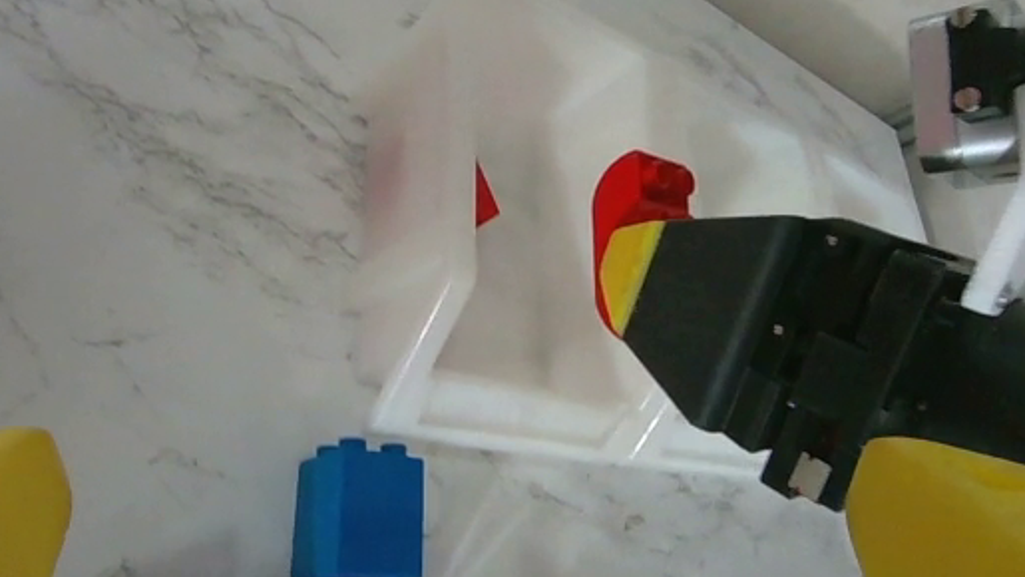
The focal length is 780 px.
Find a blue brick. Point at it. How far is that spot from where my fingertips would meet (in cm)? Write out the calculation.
Where the fingertips would meet: pixel (457, 474), depth ≈ 9.5 cm
Blue brick: pixel (361, 498), depth ≈ 24.5 cm
Forward = object depth - fingertip depth = 24.5 - 9.5 = 15.0 cm
Right of the fingertips ≈ -2.9 cm
Down from the fingertips ≈ 5.4 cm
Straight-line distance = sqrt(forward^2 + right^2 + down^2) = sqrt(15.0^2 + (-2.9)^2 + 5.4^2) = 16.2 cm
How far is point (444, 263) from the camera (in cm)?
24.8
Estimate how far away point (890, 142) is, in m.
0.725
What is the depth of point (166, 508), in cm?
24.0
